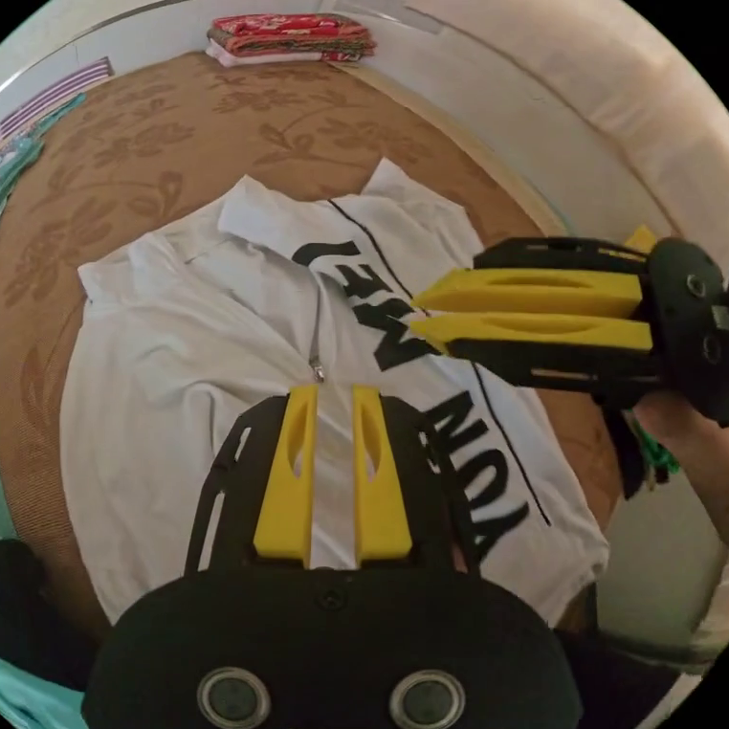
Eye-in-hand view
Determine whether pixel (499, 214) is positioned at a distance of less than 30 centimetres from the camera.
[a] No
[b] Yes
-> a
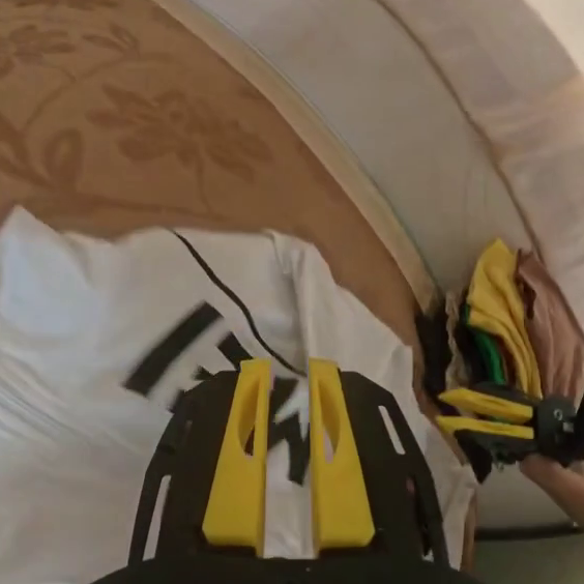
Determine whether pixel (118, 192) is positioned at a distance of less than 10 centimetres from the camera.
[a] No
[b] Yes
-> a
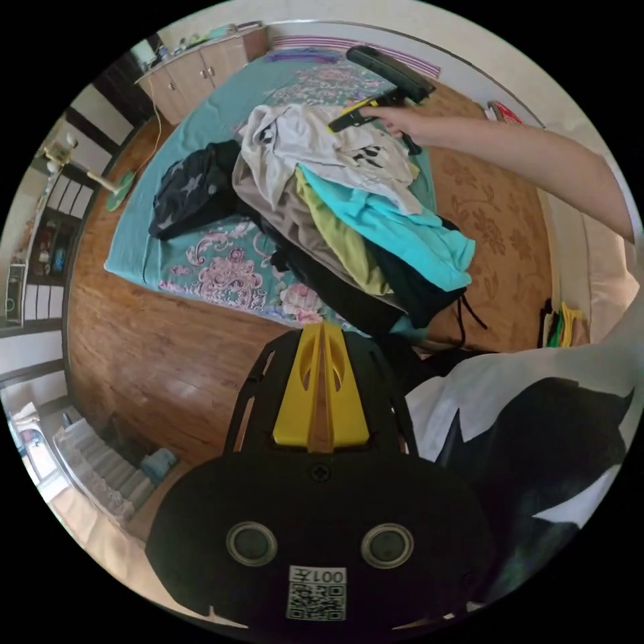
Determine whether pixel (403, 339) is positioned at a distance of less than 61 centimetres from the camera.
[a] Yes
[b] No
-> a
